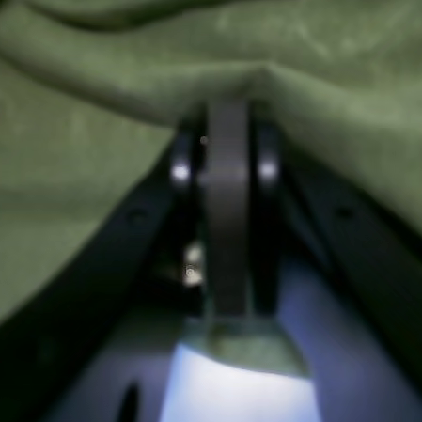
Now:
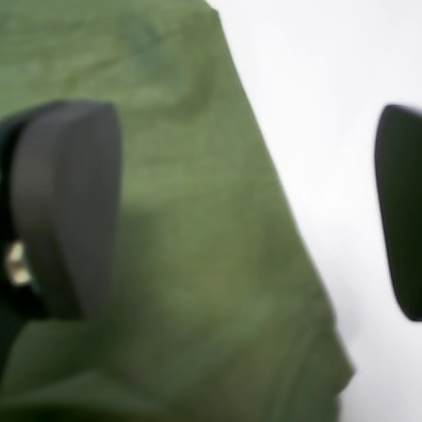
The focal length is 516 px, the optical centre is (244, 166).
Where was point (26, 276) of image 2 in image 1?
on the gripper
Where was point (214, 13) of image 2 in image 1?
out of view
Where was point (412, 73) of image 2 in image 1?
out of view
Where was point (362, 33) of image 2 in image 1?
out of view
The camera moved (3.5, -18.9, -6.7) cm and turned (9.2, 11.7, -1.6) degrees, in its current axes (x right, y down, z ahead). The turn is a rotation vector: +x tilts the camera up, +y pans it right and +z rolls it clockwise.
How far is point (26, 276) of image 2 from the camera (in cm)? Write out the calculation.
In image 1: it moves with the camera, so can't triangulate
Depth ≈ 8.3 cm
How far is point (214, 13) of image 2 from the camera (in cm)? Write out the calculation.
In image 1: out of view, so can't triangulate
Depth ≈ 25.3 cm
